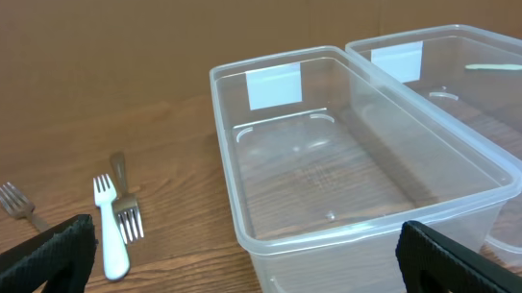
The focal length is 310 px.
If this shot were displayed mirrored, like a selfie preview, is the white plastic fork @ (x=113, y=246) on the left or right of the metal fork @ (x=19, y=207)?
Left
If someone named the wrong side of the white plastic fork @ (x=113, y=246) for the metal fork @ (x=19, y=207) from the camera's view, which side would the error say: left or right?
Right
